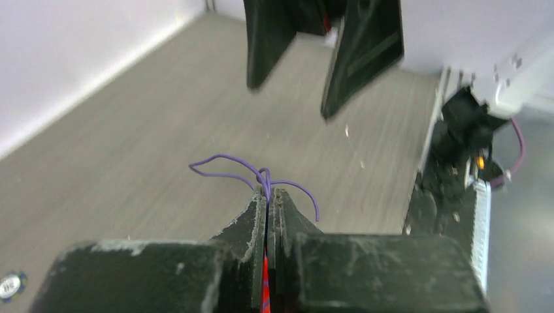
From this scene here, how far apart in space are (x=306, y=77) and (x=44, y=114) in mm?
581

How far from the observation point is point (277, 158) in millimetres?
542

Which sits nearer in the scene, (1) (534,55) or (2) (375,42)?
(2) (375,42)

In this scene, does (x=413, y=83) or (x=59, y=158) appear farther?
(x=413, y=83)

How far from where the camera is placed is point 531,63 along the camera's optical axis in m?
0.362

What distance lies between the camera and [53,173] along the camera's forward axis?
50.5cm

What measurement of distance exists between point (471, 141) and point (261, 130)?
1.221 ft

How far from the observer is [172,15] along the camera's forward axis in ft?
2.657

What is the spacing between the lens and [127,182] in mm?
499

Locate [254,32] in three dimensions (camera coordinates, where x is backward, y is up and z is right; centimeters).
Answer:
(-24.9, 11.0, -2.0)

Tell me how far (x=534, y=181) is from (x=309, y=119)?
442 mm

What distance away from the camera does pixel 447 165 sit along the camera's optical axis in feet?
1.737

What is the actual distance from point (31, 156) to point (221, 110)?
14.45 inches

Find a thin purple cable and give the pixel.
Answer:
(242, 162)

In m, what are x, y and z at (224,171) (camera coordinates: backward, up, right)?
(-0.520, -0.027, -0.097)

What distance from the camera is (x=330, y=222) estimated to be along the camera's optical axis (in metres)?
0.467

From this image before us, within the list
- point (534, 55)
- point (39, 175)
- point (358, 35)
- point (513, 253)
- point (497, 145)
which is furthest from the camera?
point (497, 145)

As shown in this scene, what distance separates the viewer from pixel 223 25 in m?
0.828
